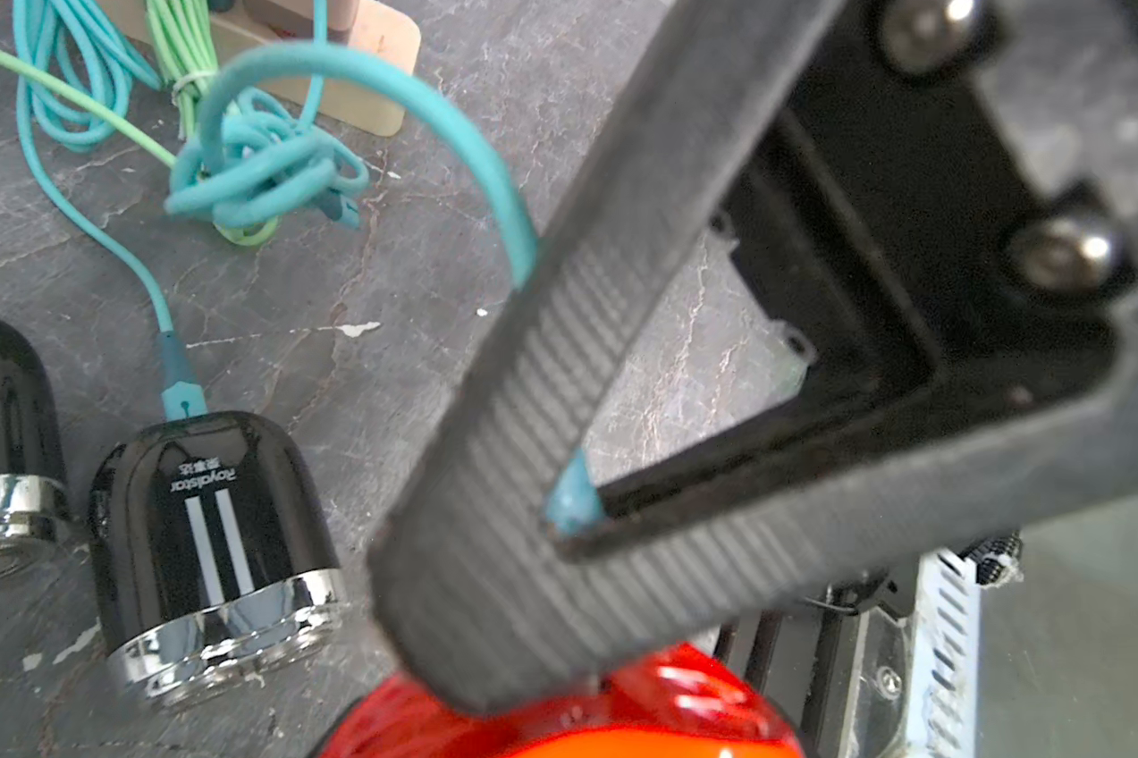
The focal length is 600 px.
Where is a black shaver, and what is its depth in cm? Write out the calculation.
Location: (214, 557)
Endpoints: (168, 423), (241, 676)
Span in pixels = √((241 - 168)² + (676 - 423)²) = 263 px
Real span ≈ 6.7 cm
Depth = focal length × real span / span in pixels = 600 × 6.7 / 263 = 15.3 cm
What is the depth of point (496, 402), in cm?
5.0
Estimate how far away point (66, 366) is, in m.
0.190
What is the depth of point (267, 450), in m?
0.175
